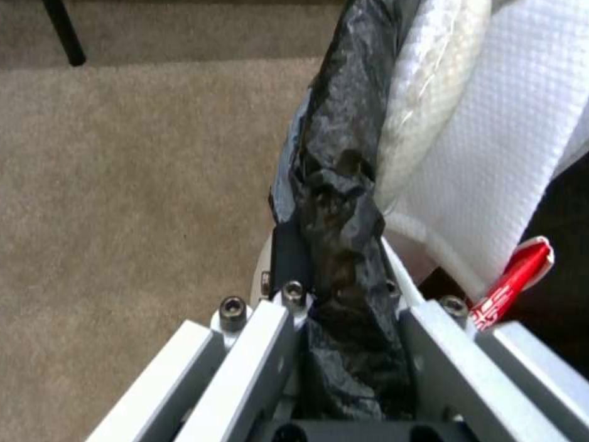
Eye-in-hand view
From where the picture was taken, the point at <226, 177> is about 49 centimetres away.
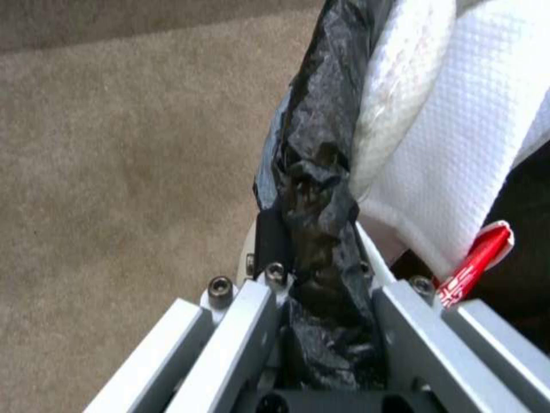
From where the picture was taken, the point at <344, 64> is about 10 centimetres away.
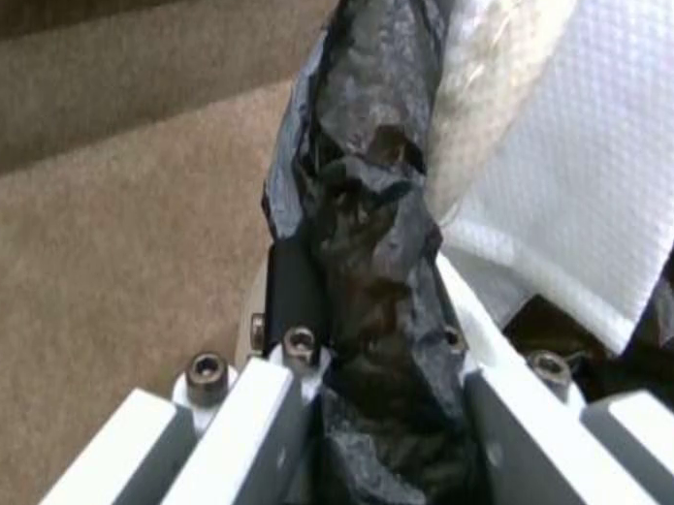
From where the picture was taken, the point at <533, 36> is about 12 centimetres away.
